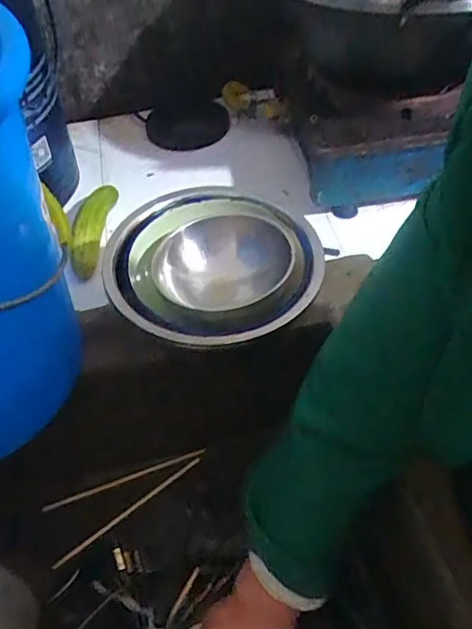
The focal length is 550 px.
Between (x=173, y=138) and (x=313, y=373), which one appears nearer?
(x=313, y=373)

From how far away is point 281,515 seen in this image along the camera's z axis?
1.374 ft

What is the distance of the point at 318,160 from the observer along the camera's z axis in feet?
2.20

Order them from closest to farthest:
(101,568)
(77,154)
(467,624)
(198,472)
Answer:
(467,624) → (101,568) → (198,472) → (77,154)

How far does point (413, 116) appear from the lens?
67.6cm

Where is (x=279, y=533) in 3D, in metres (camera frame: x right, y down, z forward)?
(0.034, 0.170, 0.422)

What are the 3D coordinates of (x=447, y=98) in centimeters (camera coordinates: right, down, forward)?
(24.9, -25.4, 66.8)

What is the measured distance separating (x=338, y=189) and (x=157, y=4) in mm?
416

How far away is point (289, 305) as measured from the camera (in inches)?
19.19

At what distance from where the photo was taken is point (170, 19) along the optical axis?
871 mm

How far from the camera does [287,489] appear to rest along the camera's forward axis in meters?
0.42

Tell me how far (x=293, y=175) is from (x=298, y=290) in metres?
0.34

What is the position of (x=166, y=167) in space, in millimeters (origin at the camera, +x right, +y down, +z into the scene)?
(-106, -224, 837)

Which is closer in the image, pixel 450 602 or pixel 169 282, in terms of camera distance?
pixel 450 602

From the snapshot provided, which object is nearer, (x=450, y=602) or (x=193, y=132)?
(x=450, y=602)

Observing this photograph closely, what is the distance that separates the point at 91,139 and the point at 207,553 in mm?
673

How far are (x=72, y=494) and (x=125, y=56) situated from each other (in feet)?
2.22

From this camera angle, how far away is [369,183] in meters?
0.70

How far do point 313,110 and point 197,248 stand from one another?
277mm

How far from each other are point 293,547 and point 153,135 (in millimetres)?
730

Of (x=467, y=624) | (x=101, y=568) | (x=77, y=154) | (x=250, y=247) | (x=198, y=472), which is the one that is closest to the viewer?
(x=467, y=624)

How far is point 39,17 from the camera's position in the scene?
809mm

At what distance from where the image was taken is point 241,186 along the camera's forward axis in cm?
80.7
